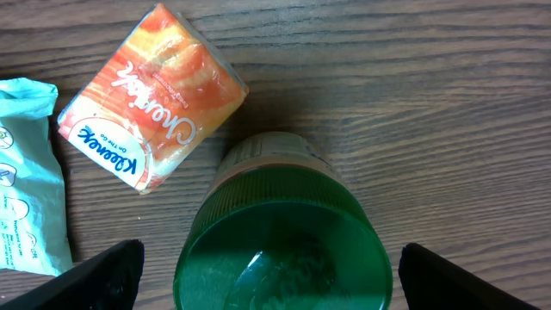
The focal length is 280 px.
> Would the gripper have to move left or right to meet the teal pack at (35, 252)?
To bring the tool in line with the teal pack at (35, 252), nudge it left.
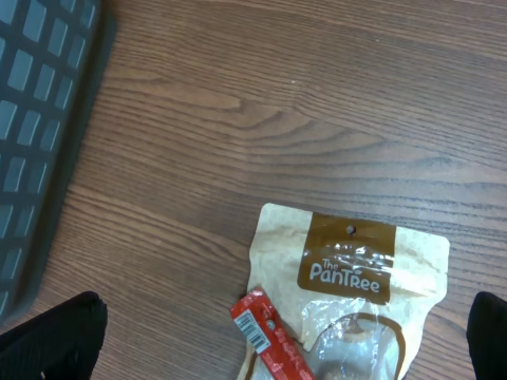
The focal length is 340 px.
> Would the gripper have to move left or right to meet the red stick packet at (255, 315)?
To bring the tool in line with the red stick packet at (255, 315), nudge it left.
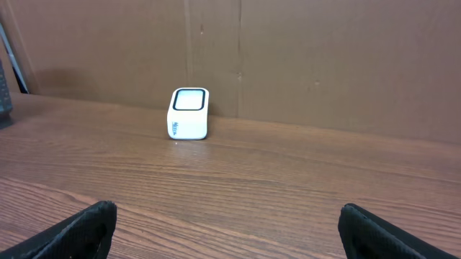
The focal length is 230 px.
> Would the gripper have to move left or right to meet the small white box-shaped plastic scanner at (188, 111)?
To bring the tool in line with the small white box-shaped plastic scanner at (188, 111), nudge it left.
